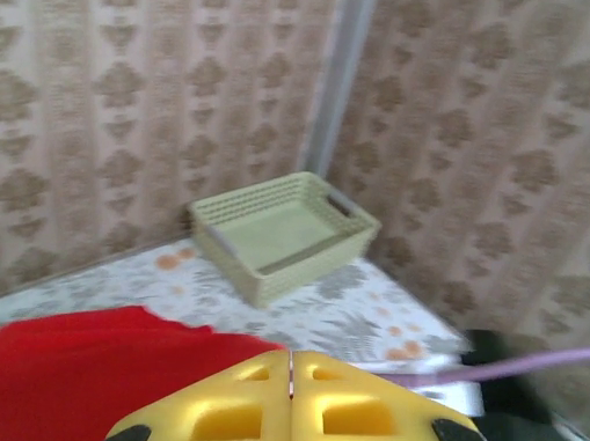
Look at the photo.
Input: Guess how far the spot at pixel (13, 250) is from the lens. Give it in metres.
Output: 0.636 metres
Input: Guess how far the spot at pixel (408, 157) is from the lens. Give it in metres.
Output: 0.822 metres
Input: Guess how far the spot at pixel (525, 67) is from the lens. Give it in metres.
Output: 0.637 metres
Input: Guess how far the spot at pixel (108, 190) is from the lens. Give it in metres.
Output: 0.690 metres
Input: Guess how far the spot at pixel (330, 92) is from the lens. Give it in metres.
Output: 0.886 metres
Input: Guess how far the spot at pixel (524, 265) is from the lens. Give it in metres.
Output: 0.719 metres
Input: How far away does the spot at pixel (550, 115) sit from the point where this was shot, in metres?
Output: 0.632 metres
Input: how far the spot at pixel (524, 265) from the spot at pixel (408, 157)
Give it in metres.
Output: 0.262 metres
